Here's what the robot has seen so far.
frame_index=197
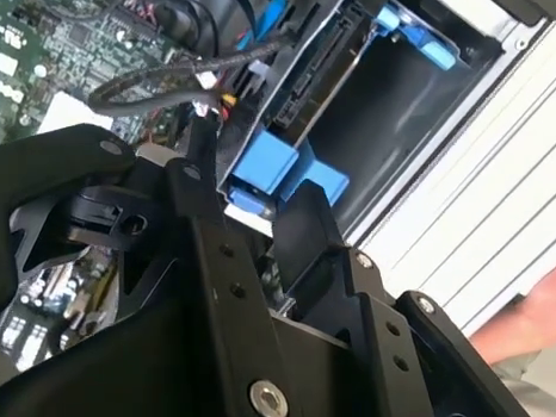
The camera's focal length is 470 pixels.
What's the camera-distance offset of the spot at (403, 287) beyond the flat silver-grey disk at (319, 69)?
259 millimetres

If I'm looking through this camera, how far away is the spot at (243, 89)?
264 millimetres

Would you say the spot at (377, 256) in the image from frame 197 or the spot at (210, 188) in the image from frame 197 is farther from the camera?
the spot at (377, 256) in the image from frame 197

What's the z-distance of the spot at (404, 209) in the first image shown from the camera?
427 millimetres

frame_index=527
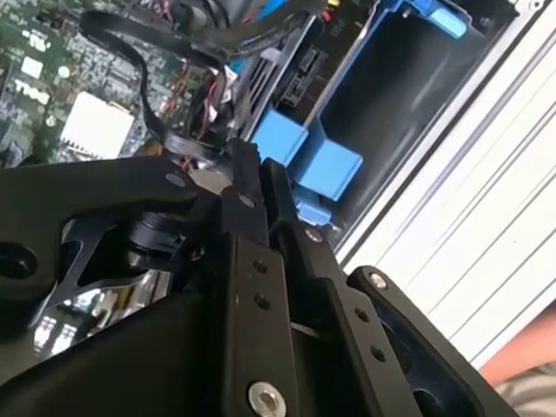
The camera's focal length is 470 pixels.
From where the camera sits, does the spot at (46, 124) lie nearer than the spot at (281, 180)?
no

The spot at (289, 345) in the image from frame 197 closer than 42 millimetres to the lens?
no

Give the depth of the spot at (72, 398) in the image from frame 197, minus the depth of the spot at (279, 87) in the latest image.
-161 millimetres

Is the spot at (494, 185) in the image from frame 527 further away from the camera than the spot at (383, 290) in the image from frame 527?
yes

